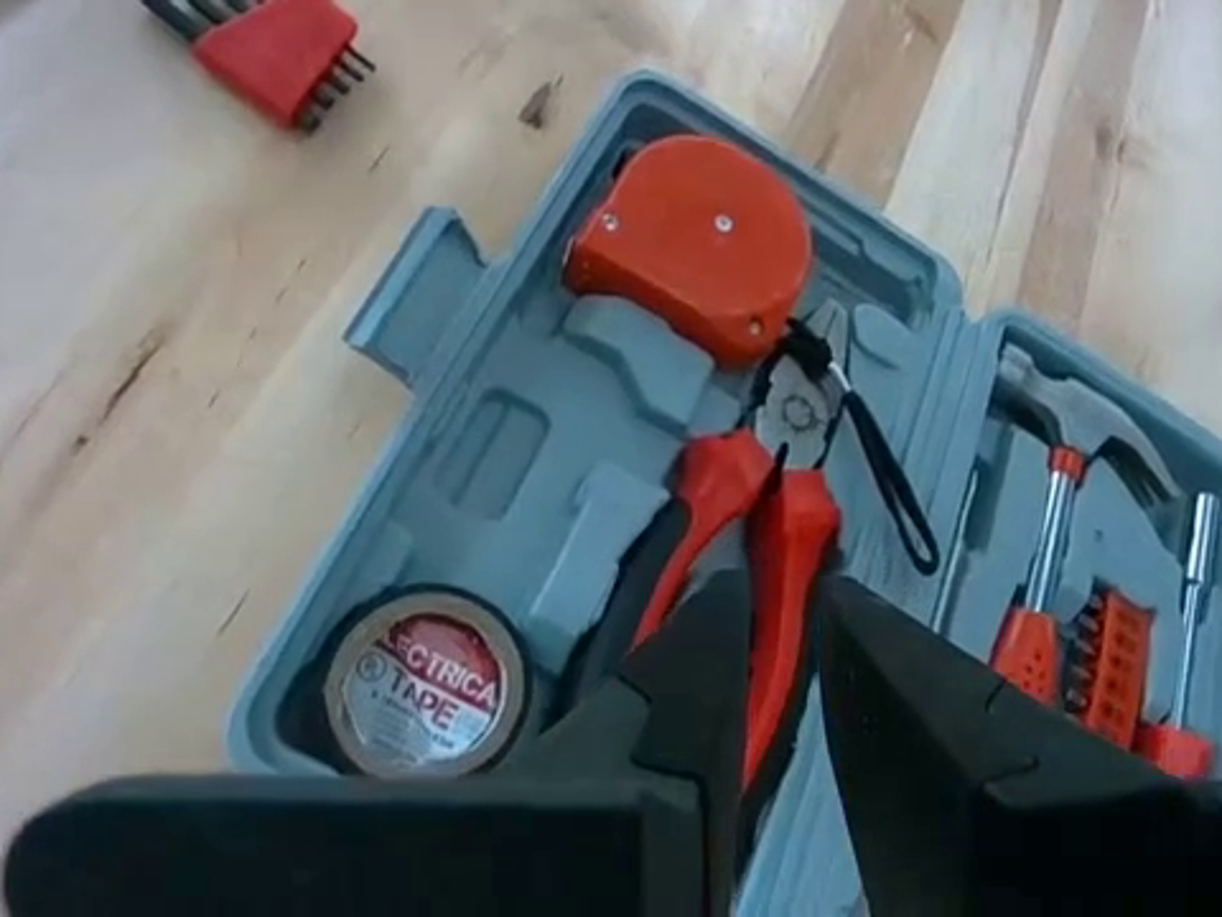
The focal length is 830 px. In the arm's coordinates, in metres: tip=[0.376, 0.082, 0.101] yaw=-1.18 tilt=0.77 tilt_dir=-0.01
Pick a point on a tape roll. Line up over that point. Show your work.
Tape roll: pixel (421, 686)
Going straight down, the gripper lands at: (590, 685)
Error right in the picture ~ -0.040 m
Error up in the picture ~ -0.003 m
Picture right, in the arm's axes = (cos(yaw), sin(yaw)) = (cos(-1.18), sin(-1.18)) = (0.381, -0.925)
Picture up, in the arm's axes = (-sin(yaw), cos(yaw)) = (0.925, 0.381)
Move = error right * picture right + error up * picture up = -0.040 * (0.381, -0.925) + (-0.003) * (0.925, 0.381) = (-0.018, 0.036) m
Target = tip + move = (0.376, 0.082) + (-0.018, 0.036) = (0.358, 0.118) m
Distance to move = sqrt((-0.018)**2 + 0.036**2) = 0.040 m
Lined up before moving (within 0.02 m)? 0.040 >= 0.02, so no
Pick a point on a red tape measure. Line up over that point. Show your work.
Red tape measure: pixel (696, 233)
Going straight down, the gripper lands at: (590, 685)
Error right in the picture ~ 0.017 m
Error up in the picture ~ 0.116 m
Picture right, in the arm's axes = (cos(yaw), sin(yaw)) = (cos(-1.18), sin(-1.18)) = (0.381, -0.925)
Picture up, in the arm's axes = (-sin(yaw), cos(yaw)) = (0.925, 0.381)
Move = error right * picture right + error up * picture up = 0.017 * (0.381, -0.925) + 0.116 * (0.925, 0.381) = (0.114, 0.028) m
Target = tip + move = (0.376, 0.082) + (0.114, 0.028) = (0.490, 0.110) m
Distance to move = sqrt(0.114**2 + 0.028**2) = 0.117 m
Lined up before moving (within 0.02 m)? 0.117 >= 0.02, so no
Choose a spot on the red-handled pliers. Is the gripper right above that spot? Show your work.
Red-handled pliers: pixel (772, 485)
Going straight down, the gripper lands at: (590, 685)
Error right in the picture ~ 0.043 m
Error up in the picture ~ 0.052 m
Picture right, in the arm's axes = (cos(yaw), sin(yaw)) = (cos(-1.18), sin(-1.18)) = (0.381, -0.925)
Picture up, in the arm's axes = (-sin(yaw), cos(yaw)) = (0.925, 0.381)
Move = error right * picture right + error up * picture up = 0.043 * (0.381, -0.925) + 0.052 * (0.925, 0.381) = (0.064, -0.020) m
Target = tip + move = (0.376, 0.082) + (0.064, -0.020) = (0.440, 0.062) m
Distance to move = sqrt(0.064**2 + (-0.020)**2) = 0.067 m
Lined up (within 0.02 m)? 0.067 >= 0.02, so no
